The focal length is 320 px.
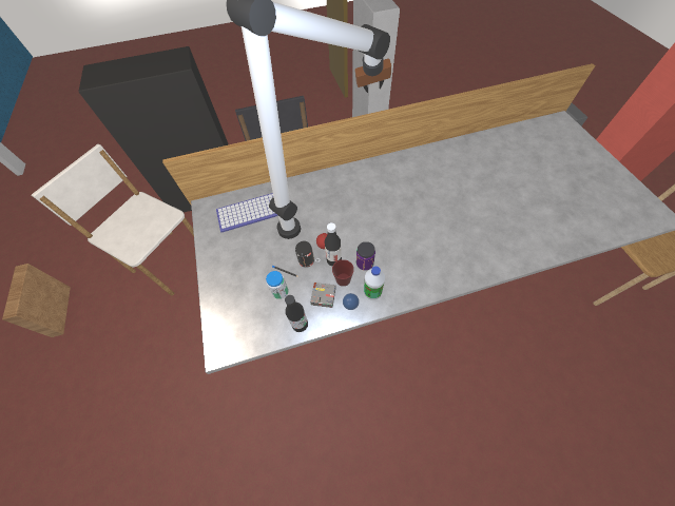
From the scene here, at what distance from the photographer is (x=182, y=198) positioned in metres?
2.485

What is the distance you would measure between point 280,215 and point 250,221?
23.1cm

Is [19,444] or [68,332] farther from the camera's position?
[68,332]

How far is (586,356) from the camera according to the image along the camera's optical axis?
1939 mm

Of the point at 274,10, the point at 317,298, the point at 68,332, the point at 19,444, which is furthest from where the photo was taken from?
the point at 68,332

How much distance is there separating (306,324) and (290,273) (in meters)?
0.228

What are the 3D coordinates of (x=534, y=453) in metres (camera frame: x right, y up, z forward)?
(1.040, -1.062, 1.698)

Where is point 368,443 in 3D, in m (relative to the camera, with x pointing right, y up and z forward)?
(0.169, -1.035, 1.747)

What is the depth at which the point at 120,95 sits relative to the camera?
176.0 centimetres

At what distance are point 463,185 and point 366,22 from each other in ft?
2.961

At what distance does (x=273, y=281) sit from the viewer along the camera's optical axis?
111.6cm

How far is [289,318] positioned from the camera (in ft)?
3.394

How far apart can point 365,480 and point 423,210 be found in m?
1.407

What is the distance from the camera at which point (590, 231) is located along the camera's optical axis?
4.343 feet

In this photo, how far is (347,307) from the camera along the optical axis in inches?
45.10

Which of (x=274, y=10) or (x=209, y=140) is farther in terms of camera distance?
(x=209, y=140)

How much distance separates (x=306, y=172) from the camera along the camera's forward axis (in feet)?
5.052

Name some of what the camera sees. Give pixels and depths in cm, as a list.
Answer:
- jar (365, 255): 117.2 cm
- box (323, 295): 118.3 cm
- bottle (373, 284): 109.2 cm
